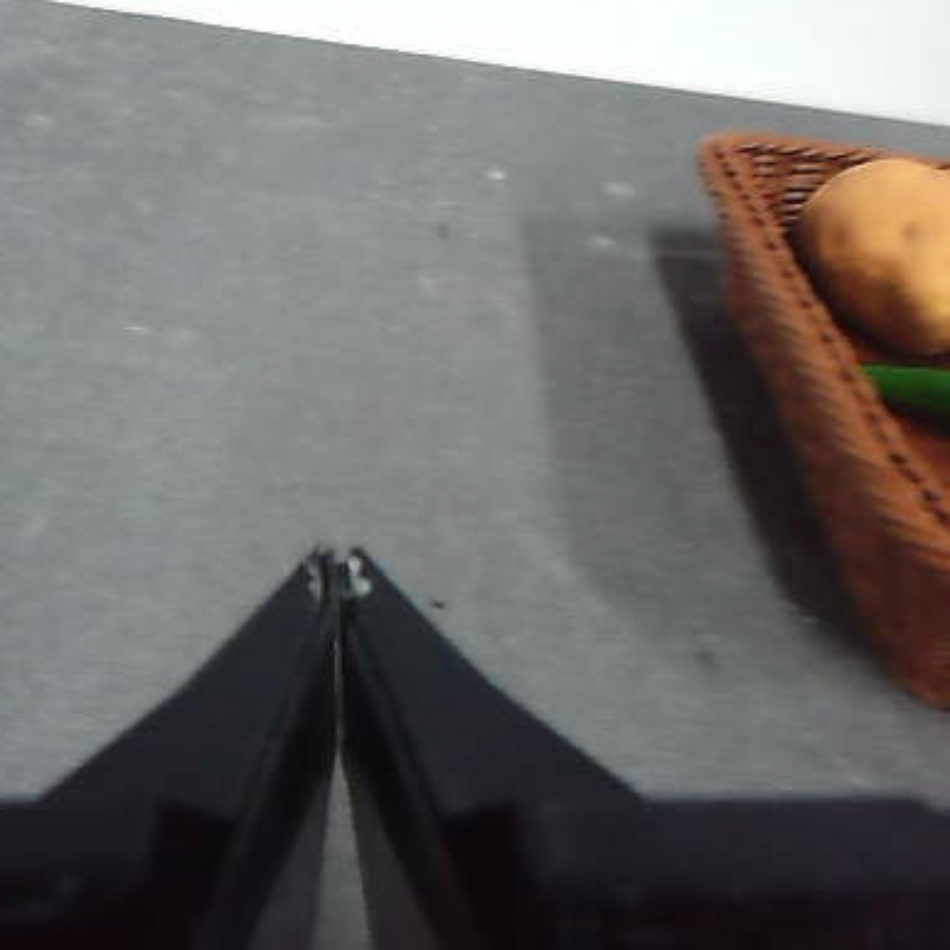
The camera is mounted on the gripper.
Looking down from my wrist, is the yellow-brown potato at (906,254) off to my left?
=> no
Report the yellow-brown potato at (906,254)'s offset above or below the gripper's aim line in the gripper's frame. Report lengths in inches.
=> down by 1.4 inches
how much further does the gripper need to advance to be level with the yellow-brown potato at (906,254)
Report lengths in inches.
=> approximately 11.1 inches
